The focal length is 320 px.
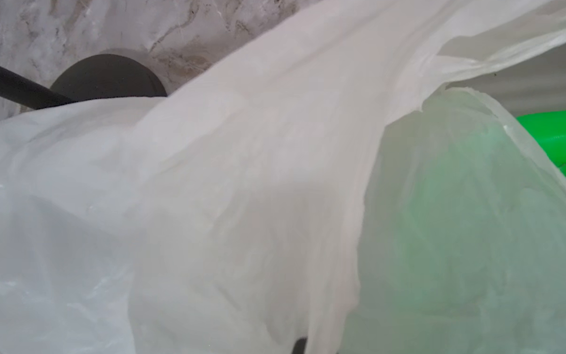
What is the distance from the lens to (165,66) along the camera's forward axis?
0.288 metres

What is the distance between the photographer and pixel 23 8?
34.3 centimetres

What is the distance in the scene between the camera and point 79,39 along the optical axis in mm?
319

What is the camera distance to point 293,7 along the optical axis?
0.265 meters

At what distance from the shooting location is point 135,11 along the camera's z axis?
307mm

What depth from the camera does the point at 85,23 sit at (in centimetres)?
32.0

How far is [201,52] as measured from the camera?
0.281 metres
